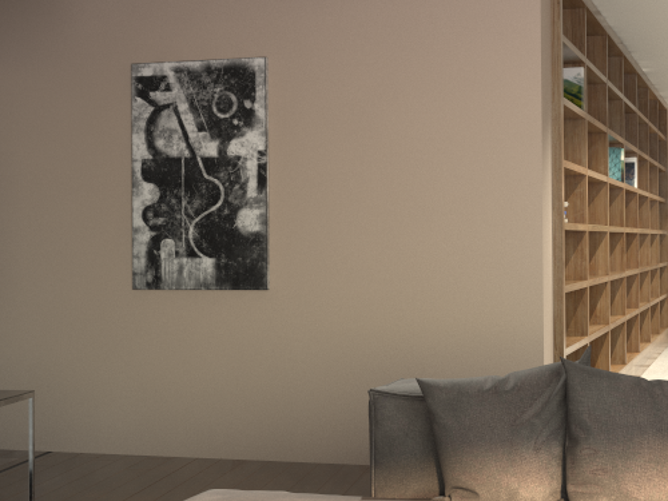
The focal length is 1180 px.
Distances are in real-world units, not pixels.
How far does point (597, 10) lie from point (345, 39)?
1.96 meters

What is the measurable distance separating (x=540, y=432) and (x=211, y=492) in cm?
99

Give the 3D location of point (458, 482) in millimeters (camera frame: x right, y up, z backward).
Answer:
(317, -589, -2973)

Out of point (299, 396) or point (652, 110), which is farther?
point (652, 110)

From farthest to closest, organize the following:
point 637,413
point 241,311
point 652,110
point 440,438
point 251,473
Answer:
point 652,110
point 241,311
point 251,473
point 440,438
point 637,413

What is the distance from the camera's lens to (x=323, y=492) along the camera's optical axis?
17.0 feet

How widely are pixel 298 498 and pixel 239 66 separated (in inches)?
128

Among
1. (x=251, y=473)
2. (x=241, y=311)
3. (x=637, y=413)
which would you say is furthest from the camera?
(x=241, y=311)

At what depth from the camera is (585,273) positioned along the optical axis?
6.61 metres

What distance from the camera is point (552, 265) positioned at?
18.7ft

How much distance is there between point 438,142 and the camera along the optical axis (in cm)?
564

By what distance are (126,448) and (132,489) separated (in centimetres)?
91

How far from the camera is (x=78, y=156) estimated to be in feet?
20.9

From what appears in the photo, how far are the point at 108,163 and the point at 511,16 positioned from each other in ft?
7.37

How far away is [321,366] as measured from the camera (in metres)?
5.87

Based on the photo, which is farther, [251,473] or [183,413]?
[183,413]

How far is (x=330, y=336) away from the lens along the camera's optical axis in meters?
5.86

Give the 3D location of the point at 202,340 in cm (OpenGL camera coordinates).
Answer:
(-66, -45, -611)

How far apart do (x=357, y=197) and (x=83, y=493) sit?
185 centimetres

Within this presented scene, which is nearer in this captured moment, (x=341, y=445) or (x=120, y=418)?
(x=341, y=445)

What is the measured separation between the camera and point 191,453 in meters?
6.13

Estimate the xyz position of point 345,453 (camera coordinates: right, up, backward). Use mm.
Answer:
(60, -998, -5833)

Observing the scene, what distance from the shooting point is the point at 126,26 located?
6248mm
